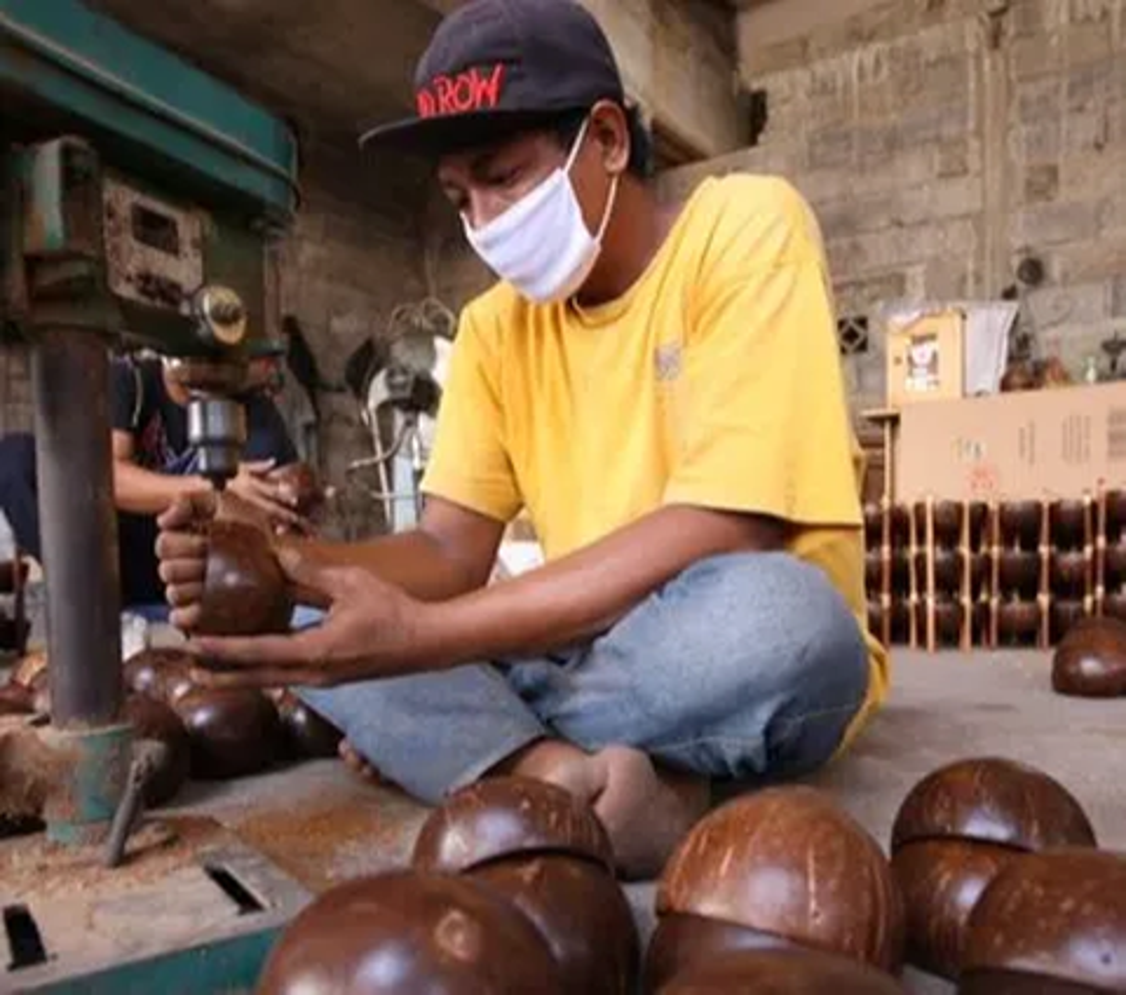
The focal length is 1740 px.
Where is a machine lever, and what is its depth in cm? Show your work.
Position in the image: (132, 799)
Edges: (109, 867), (153, 742)
Size in pixels = sqrt((153 - 109)^2 + (867 - 742)^2) = 133 px
Actual size ≈ 9.5 cm
Distance = focal length * actual size / size in pixels = 1740 * 9.5 / 133 = 124.3 cm
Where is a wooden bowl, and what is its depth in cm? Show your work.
Position in the image: (789, 876)
Edges: (681, 843), (901, 909)
Size in pixels = sqrt((901 - 681)^2 + (909 - 843)^2) = 230 px
Actual size ≈ 14.3 cm
Distance = focal length * actual size / size in pixels = 1740 * 14.3 / 230 = 108.2 cm
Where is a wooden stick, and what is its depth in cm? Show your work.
Position in the image: (930, 578)
Edges: (930, 496), (932, 651)
Size in pixels = sqrt((932 - 930)^2 + (651 - 496)^2) = 155 px
Actual size ≈ 29.2 cm
Distance = focal length * actual size / size in pixels = 1740 * 29.2 / 155 = 327.8 cm
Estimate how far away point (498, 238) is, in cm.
152.0
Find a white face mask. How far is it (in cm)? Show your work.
Position in the image: (543, 238)
Edges: (507, 280), (615, 177)
Size in pixels = sqrt((615 - 507)^2 + (280 - 177)^2) = 149 px
Actual size ≈ 13.1 cm
Distance = focal length * actual size / size in pixels = 1740 * 13.1 / 149 = 153.0 cm
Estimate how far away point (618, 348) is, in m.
1.587
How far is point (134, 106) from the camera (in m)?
1.228
